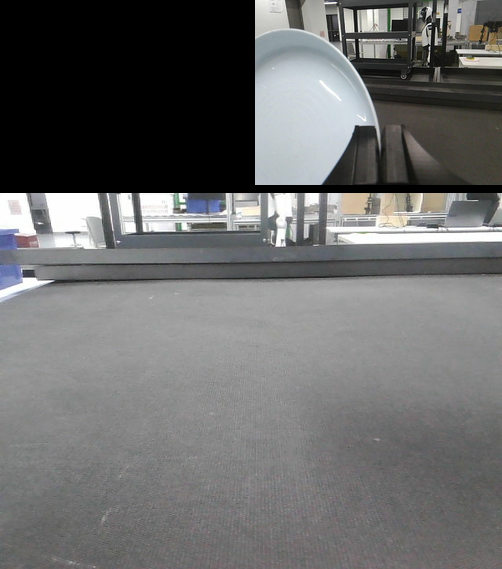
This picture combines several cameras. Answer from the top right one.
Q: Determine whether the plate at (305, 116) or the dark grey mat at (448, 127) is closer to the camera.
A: The plate
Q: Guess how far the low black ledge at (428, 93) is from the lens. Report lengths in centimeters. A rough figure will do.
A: 101 cm
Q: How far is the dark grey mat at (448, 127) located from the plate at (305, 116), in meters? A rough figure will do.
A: 0.73 m
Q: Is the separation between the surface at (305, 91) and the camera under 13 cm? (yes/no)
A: No
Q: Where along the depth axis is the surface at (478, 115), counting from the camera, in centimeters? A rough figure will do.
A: 89 cm
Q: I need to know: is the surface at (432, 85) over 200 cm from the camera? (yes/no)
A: No
